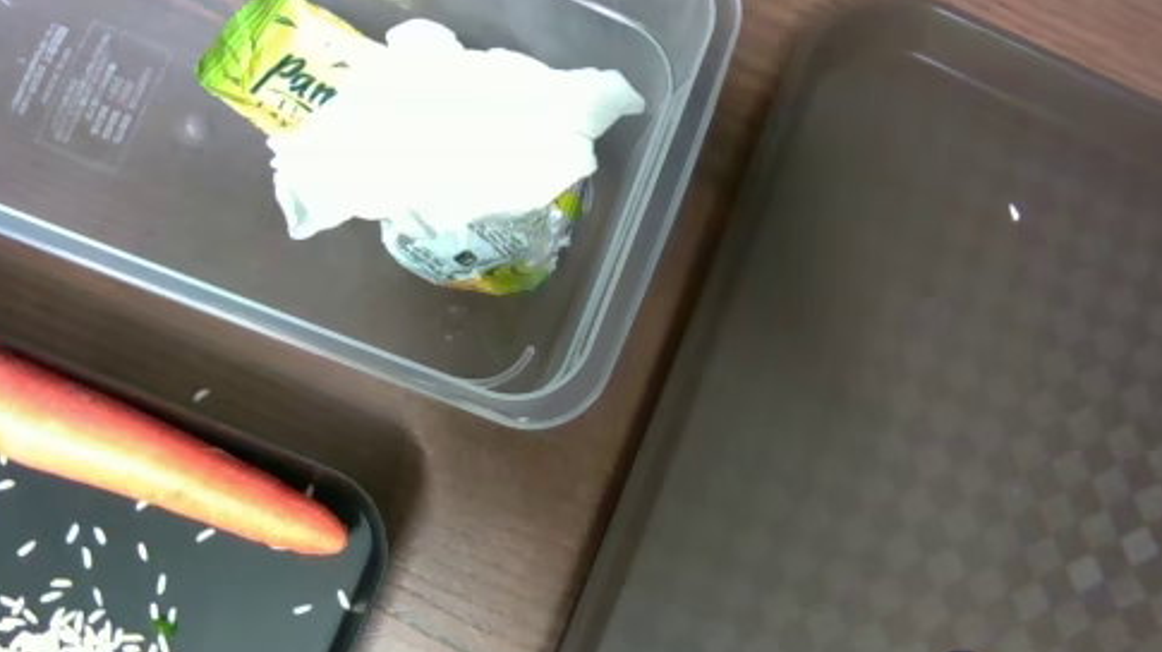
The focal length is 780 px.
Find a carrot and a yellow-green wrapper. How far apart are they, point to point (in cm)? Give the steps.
Carrot: at (118, 447), depth ≈ 23.4 cm
Yellow-green wrapper: at (274, 39), depth ≈ 25.3 cm
Gap in the image plane ≈ 13.9 cm
Depth gap = 25.3 - 23.4 = 1.9 cm
Distance = sqrt(gap in the image plane^2 + depth gap^2) = sqrt(13.9^2 + 1.9^2) = 14.0 cm
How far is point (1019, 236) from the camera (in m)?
0.30
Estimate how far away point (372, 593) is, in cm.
26.1
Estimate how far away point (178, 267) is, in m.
0.27
